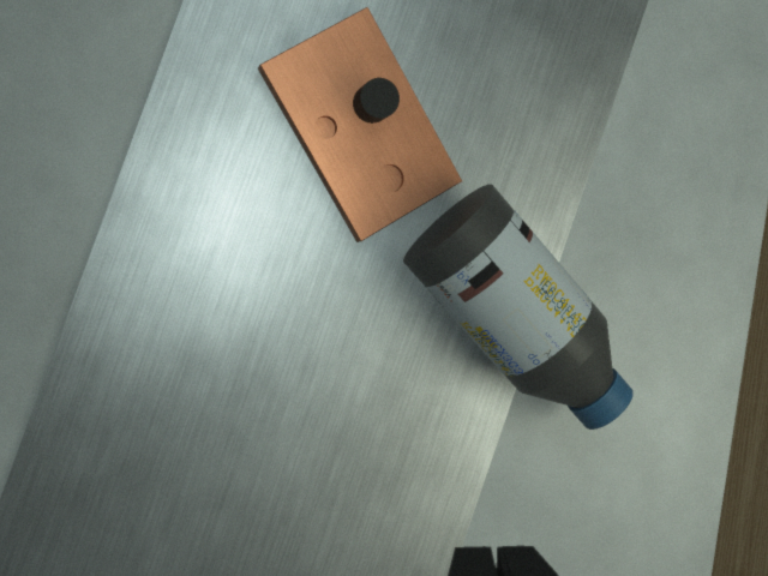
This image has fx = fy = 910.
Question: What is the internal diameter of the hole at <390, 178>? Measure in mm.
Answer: 14 mm

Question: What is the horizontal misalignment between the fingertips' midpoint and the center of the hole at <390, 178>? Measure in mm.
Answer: 102 mm

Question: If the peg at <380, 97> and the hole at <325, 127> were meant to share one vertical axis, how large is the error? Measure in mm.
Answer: 25 mm

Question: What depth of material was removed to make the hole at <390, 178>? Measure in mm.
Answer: 4 mm

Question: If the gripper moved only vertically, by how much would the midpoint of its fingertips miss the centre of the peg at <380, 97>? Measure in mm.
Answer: 127 mm

